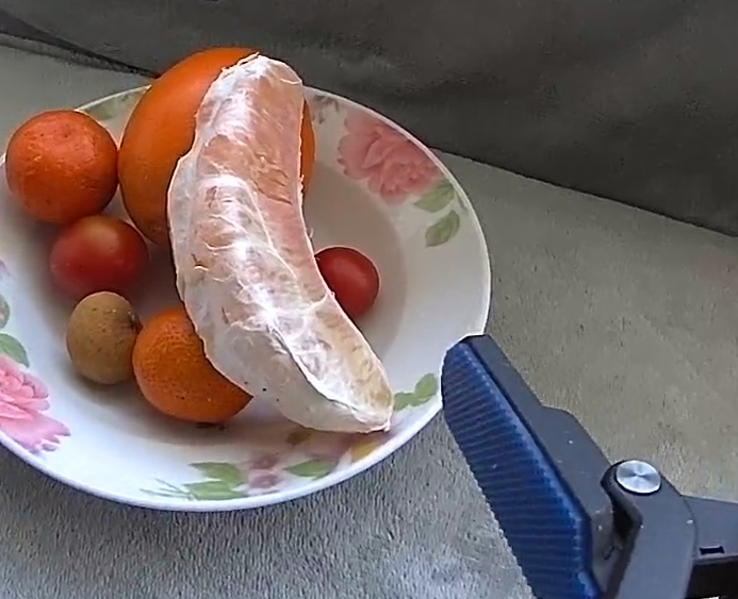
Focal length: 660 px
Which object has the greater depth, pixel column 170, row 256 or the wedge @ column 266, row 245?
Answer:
pixel column 170, row 256
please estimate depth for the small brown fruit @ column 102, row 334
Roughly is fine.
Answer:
0.18 m
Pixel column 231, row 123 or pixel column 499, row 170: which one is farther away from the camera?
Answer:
pixel column 499, row 170
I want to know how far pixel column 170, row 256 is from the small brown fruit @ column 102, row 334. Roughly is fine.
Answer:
0.05 m
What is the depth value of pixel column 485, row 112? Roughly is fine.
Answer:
0.27 m
